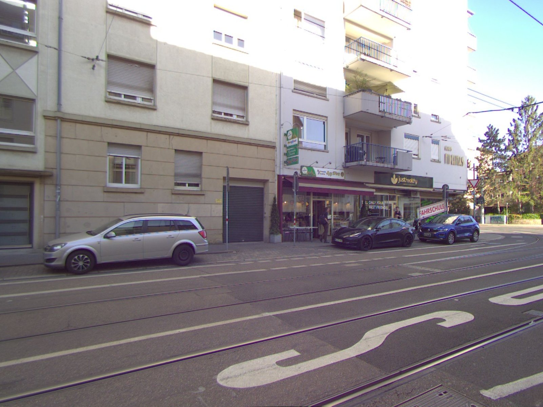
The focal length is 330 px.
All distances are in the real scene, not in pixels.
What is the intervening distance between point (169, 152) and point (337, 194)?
1007 cm

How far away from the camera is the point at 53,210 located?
12.1 meters

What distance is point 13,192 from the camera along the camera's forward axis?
39.3 feet

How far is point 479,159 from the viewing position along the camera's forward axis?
5619 cm

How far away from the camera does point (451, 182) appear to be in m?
24.6

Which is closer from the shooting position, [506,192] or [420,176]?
[420,176]

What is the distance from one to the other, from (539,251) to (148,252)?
1372cm

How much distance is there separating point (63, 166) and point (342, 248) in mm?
11082

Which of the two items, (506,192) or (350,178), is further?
(506,192)

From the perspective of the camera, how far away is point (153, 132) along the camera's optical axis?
45.2ft

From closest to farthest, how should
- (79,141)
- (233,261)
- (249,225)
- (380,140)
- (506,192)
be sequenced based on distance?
(233,261) < (79,141) < (249,225) < (380,140) < (506,192)

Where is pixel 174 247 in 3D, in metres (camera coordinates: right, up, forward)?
(-2.93, -1.30, 10.32)

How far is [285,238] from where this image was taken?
16774 millimetres

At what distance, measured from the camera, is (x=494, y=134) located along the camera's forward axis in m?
55.9

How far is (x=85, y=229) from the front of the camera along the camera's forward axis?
1033 centimetres

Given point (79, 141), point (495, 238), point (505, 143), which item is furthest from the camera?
point (505, 143)

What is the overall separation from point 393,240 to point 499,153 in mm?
52815

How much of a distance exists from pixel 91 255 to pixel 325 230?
35.1 feet

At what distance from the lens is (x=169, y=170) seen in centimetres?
1409

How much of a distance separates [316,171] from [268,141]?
10.7 feet

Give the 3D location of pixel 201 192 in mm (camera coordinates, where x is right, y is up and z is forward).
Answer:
(-3018, 448, 14773)

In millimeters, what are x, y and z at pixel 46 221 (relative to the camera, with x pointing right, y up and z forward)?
(-7751, -621, 11981)

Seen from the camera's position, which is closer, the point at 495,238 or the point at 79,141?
the point at 79,141
